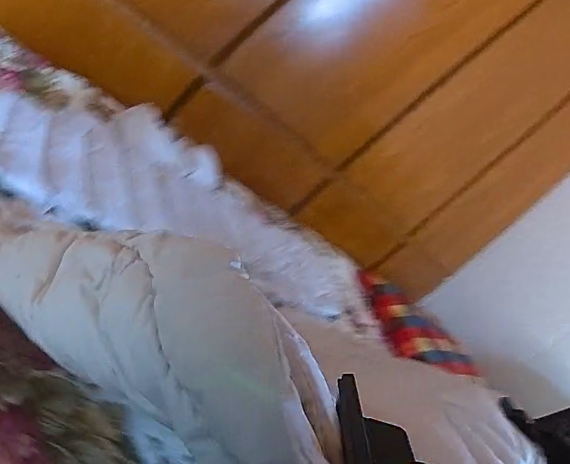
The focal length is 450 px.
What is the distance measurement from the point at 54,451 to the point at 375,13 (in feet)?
2.641

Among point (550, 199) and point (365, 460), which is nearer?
point (365, 460)

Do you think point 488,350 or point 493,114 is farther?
point 488,350

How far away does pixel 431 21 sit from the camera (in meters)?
0.793

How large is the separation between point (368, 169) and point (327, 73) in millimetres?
278

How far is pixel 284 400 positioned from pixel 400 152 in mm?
999

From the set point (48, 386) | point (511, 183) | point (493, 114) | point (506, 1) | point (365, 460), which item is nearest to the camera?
point (365, 460)

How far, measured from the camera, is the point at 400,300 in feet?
3.501

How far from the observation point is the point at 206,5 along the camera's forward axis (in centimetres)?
65.0

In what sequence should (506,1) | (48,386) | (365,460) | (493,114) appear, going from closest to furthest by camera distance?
(365,460) < (48,386) < (506,1) < (493,114)

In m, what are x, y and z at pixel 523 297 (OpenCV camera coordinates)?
(0.773, 0.200, 1.323)

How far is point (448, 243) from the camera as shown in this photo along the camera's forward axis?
4.418ft

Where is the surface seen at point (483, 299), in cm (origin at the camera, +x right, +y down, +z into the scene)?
(66.1, 21.7, 140.3)

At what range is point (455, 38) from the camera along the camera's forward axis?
0.836m

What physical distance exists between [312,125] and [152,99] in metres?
0.320

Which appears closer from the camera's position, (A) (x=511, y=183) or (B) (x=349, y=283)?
(B) (x=349, y=283)

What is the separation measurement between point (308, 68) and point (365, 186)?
35.1cm

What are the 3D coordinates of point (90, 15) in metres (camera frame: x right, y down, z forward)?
(-0.292, -0.331, 0.586)

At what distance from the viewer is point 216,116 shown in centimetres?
79.5

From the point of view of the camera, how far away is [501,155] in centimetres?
114.4

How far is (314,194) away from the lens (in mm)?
1010

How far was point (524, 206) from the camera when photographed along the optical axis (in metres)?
1.362

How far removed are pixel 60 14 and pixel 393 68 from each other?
2.021 feet
